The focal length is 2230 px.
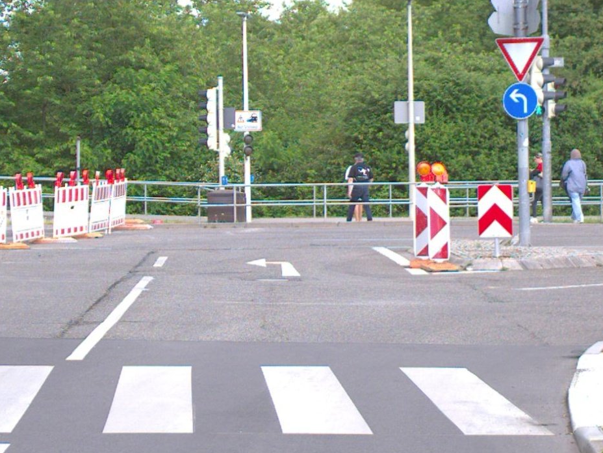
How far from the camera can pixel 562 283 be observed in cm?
2877

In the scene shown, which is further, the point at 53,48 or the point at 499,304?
the point at 53,48

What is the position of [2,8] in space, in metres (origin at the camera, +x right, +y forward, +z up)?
(-9.18, 68.19, 6.64)

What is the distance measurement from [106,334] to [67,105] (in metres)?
49.2

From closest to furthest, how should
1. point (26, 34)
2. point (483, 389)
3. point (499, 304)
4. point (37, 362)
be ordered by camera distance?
point (483, 389) < point (37, 362) < point (499, 304) < point (26, 34)

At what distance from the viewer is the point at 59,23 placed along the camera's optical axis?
65578 mm

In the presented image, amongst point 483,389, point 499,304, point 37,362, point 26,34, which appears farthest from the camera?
point 26,34

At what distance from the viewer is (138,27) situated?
67696mm

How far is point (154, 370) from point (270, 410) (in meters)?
2.73

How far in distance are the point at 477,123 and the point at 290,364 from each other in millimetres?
48089

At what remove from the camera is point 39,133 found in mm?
68991

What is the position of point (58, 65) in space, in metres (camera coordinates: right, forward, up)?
(-7.32, 66.83, 4.81)

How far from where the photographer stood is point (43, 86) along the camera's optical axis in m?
67.3

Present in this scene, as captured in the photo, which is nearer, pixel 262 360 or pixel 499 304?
pixel 262 360

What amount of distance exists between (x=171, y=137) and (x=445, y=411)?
52.6 m

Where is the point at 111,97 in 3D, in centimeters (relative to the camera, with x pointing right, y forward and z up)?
(-570, 6660, 383)

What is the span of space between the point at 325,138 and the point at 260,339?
4779cm

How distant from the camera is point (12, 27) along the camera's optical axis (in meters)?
67.9

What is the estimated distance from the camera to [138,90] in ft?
217

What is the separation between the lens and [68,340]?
61.8 ft

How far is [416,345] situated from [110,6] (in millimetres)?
48560

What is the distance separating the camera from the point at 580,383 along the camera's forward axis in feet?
51.4
